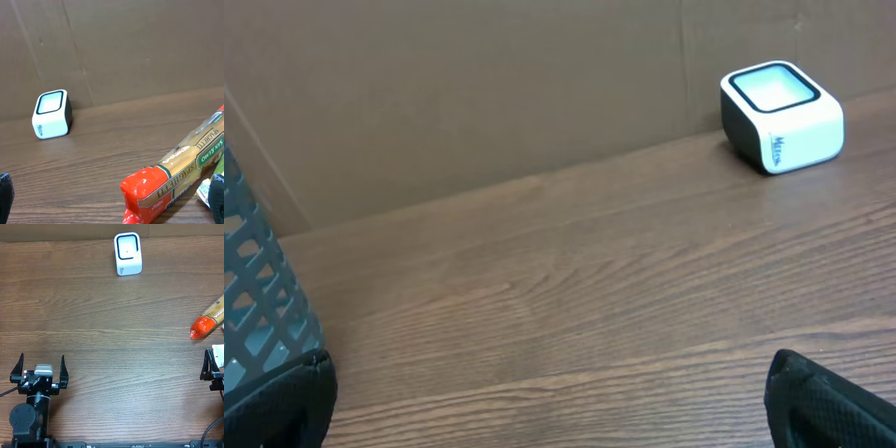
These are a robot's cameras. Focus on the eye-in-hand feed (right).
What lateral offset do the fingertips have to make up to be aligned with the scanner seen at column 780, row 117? About 246 mm right.
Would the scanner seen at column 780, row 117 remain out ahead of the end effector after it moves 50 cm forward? nope
